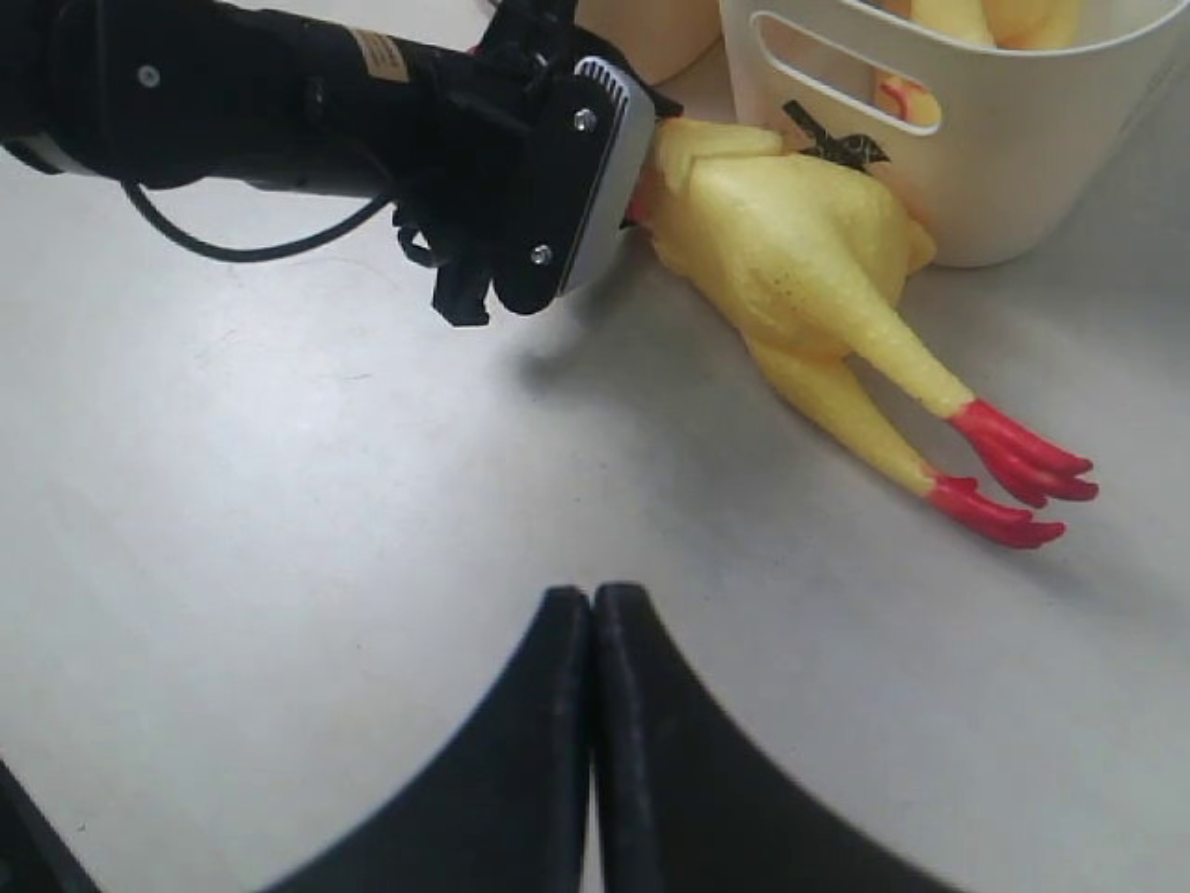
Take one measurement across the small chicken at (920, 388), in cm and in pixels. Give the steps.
True span ≈ 21.3 cm
Edges: (682, 120), (1054, 538)
Apparent span = √((1054 − 682)² + (538 − 120)²) = 560 px
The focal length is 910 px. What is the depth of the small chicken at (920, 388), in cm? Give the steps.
Distance from the camera = focal length × true span / apparent span = 910 × 21.3 / 560 = 34.6 cm
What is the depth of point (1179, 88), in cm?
42.7
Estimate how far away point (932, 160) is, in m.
0.340
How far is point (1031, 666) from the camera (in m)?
0.341
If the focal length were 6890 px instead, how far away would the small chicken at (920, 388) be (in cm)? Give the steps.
Distance from the camera = focal length × true span / apparent span = 6890 × 21.3 / 560 = 262.1 cm
